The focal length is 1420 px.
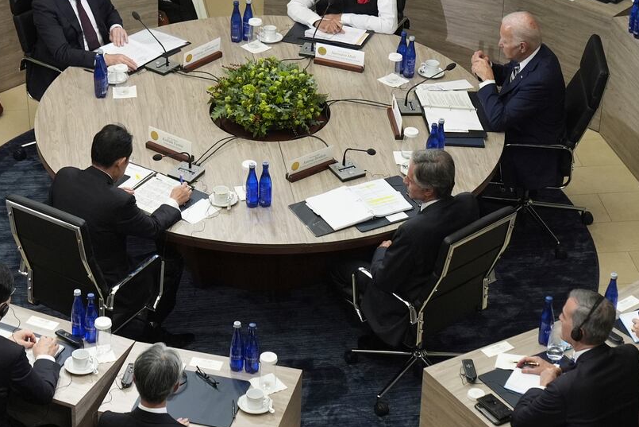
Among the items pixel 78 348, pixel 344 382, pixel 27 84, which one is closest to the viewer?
pixel 78 348

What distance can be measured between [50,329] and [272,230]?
126 centimetres

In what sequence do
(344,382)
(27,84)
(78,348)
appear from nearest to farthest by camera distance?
(78,348)
(344,382)
(27,84)

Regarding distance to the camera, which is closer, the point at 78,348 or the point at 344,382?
the point at 78,348

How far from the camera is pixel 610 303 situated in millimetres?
5803

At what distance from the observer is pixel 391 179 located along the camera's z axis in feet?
24.7

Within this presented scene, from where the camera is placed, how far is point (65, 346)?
6.33 metres

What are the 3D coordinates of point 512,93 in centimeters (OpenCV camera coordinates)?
(109, -68, 806)

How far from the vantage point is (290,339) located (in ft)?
25.3

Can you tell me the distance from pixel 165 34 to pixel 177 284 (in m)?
2.11

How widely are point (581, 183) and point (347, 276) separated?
2.36 m

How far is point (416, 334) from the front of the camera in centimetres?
703

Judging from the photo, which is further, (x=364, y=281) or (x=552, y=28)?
(x=552, y=28)

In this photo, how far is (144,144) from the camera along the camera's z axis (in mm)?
7728

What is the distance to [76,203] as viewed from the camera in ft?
22.5

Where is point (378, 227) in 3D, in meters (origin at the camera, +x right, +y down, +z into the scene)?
(0.29, 0.07, 7.16)

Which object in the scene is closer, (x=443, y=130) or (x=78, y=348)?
(x=78, y=348)

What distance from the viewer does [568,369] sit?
5.93 m

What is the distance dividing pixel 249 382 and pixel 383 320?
114 centimetres

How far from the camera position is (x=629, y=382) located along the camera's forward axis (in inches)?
231

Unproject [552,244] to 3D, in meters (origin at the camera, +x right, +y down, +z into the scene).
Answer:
(1.40, 0.18, 8.59)

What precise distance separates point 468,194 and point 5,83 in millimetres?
4281

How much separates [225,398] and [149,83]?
9.31 feet
